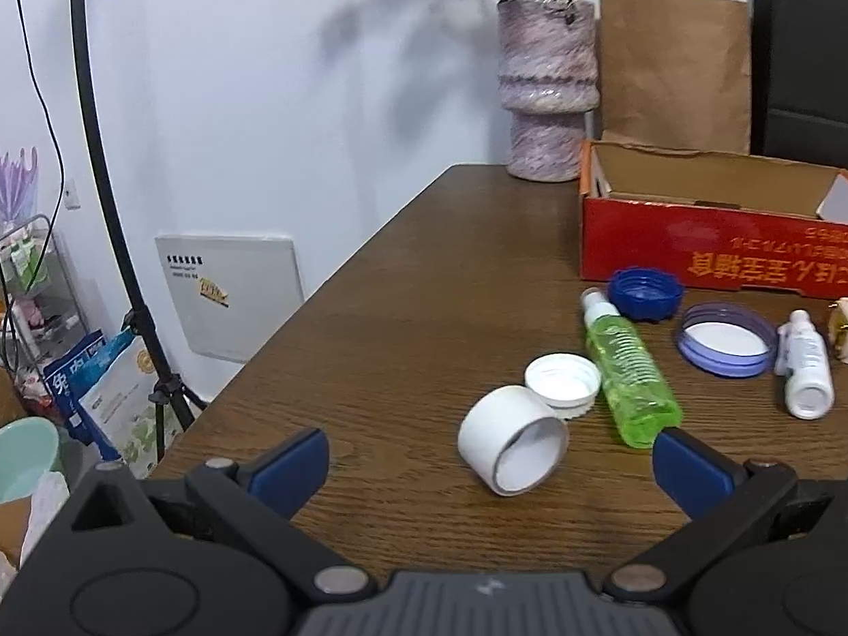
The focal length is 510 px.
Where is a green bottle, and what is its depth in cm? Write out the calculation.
Pixel: (626, 374)
Edges: (601, 377), (650, 353)
Size in the image = sqrt((650 - 601)**2 + (377 - 353)**2) = 55 px
True size ~ 2.9 cm
Depth = focal length * true size / size in the image = 510 * 2.9 / 55 = 26.9 cm
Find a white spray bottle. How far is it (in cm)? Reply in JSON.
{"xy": [805, 360], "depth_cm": 25.6}
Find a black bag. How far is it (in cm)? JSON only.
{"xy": [844, 78], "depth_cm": 48.3}
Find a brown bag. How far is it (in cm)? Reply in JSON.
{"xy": [674, 71], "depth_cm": 58.4}
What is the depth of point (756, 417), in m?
0.257
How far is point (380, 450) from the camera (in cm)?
25.0
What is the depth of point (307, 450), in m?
0.120
